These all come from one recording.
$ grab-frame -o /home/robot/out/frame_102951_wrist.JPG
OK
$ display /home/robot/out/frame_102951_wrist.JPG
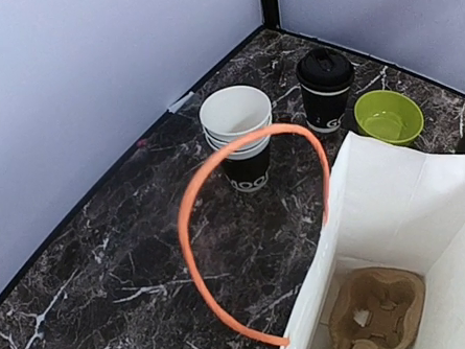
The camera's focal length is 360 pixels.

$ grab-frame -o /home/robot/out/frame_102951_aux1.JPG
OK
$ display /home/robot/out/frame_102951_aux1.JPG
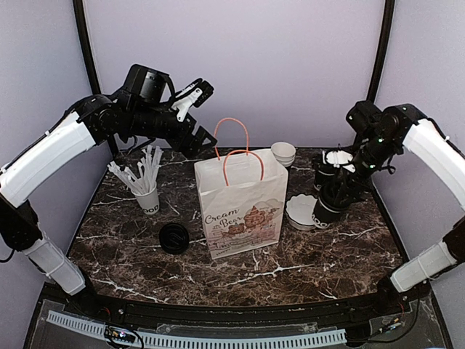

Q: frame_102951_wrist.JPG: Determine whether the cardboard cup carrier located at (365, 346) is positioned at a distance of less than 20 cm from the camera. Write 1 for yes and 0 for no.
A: 0
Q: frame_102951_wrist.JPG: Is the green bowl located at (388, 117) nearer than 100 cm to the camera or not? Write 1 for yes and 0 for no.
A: 1
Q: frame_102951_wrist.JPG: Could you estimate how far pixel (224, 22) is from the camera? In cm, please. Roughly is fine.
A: 72
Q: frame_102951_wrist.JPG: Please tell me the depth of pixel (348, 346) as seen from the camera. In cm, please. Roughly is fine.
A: 35
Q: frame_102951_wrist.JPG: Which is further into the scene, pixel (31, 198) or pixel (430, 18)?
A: pixel (430, 18)
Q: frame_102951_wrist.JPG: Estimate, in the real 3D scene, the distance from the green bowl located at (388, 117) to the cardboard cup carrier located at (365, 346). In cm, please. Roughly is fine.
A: 38
